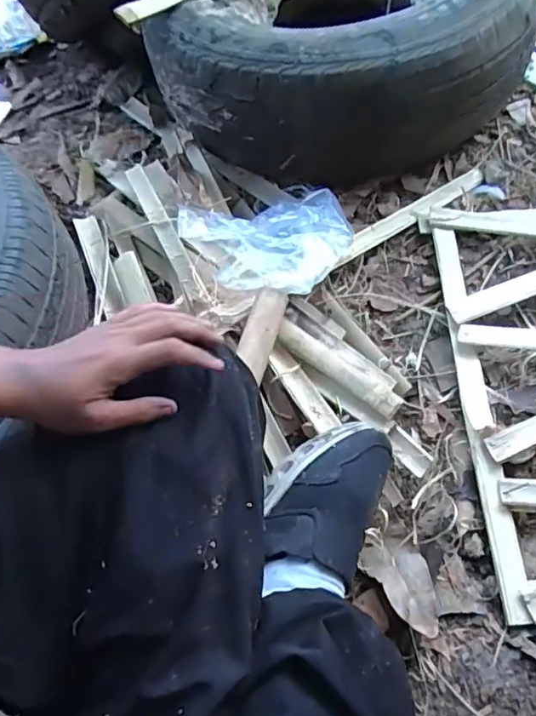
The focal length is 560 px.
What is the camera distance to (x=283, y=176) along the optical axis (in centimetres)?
79.9

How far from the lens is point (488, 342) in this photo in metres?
0.628

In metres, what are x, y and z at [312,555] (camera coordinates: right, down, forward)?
(0.041, 0.172, 0.484)

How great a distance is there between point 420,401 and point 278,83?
1.380ft

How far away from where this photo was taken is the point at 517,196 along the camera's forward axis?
2.492ft

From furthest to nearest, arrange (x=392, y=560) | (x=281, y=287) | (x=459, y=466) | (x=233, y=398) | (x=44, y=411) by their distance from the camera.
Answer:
1. (x=281, y=287)
2. (x=459, y=466)
3. (x=392, y=560)
4. (x=233, y=398)
5. (x=44, y=411)

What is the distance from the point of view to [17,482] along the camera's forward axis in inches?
17.74

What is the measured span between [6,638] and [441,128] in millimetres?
742

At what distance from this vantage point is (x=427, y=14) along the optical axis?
65.7cm

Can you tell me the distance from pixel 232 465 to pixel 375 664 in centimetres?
20.1

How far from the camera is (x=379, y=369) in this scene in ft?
2.063

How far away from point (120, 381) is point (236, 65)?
0.467 metres

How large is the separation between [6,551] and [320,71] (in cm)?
59.7

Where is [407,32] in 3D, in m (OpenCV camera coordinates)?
(0.170, -0.388, 0.646)

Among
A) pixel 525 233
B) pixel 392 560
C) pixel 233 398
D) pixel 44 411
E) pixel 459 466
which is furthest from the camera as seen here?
pixel 525 233

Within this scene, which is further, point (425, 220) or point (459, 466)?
point (425, 220)

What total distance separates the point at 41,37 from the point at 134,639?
120.4 centimetres

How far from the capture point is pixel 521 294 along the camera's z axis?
25.93 inches

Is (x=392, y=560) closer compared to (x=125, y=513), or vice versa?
(x=125, y=513)

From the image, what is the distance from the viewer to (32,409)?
1.356ft

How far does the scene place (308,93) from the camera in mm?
665

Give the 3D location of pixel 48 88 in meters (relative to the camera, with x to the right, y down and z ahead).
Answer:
(-0.417, -0.520, 1.109)

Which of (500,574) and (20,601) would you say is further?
(500,574)
